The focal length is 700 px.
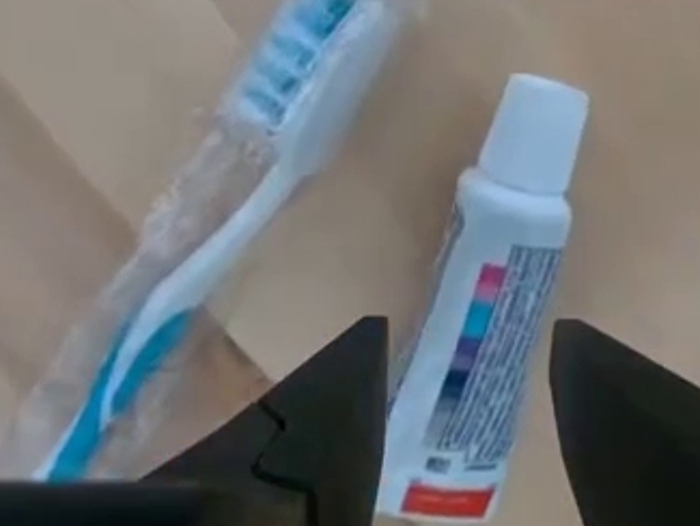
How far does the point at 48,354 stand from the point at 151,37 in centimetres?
7.5

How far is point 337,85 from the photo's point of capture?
0.124m

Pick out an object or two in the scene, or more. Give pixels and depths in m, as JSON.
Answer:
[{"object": "small white tube", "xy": [492, 307], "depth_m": 0.130}, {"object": "wrapped toothbrush", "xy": [218, 264], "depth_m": 0.143}]

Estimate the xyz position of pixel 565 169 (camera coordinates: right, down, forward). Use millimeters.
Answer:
(39, -17, 124)

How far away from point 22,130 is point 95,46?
0.94 inches

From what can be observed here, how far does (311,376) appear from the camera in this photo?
0.083m

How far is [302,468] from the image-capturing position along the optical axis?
0.063 m

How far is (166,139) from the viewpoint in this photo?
14.6 centimetres

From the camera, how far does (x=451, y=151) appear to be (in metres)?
0.141

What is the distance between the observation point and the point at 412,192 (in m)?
0.144

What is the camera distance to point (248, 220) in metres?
0.138

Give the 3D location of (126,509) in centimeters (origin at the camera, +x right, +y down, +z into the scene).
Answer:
(-1.1, 1.2, 3.6)

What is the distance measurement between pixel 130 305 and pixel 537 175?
92 mm

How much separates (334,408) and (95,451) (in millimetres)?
111

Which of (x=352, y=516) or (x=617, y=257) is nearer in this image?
(x=352, y=516)

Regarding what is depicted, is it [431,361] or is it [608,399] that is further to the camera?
[431,361]

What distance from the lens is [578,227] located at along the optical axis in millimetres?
143
